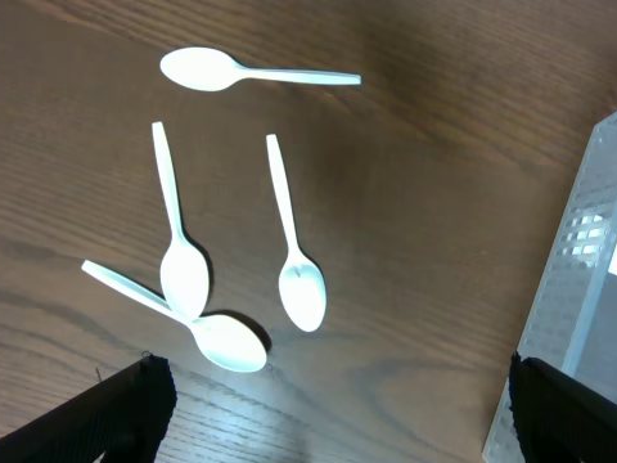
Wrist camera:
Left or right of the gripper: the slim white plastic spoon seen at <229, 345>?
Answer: Should be left.
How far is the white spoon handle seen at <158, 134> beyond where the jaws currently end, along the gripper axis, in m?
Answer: Something like 0.282 m.
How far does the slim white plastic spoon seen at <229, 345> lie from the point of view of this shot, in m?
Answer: It's 0.337 m away.
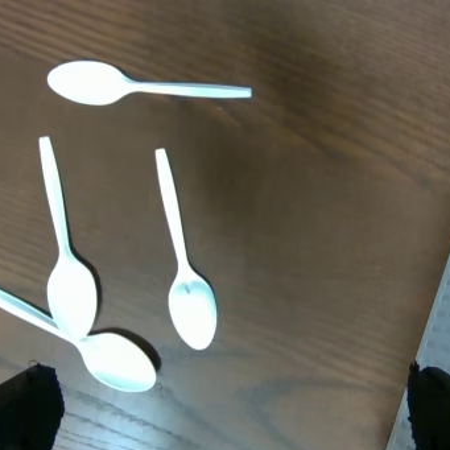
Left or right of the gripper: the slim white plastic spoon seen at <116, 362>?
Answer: Should be left.
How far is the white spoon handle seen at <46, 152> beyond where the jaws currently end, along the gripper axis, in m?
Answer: Something like 0.280 m.
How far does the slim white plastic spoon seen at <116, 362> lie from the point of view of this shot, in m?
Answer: It's 0.337 m away.
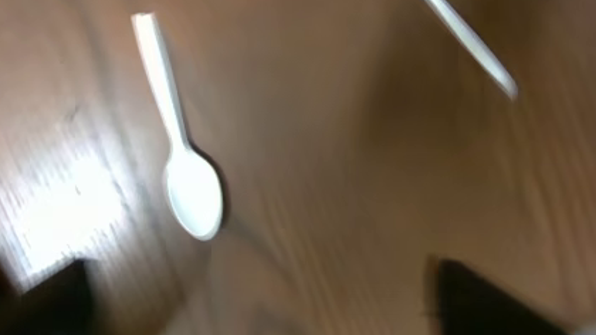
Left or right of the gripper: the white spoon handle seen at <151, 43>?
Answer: Should be left.
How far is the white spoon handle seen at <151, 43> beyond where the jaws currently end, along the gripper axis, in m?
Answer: Something like 0.259 m.
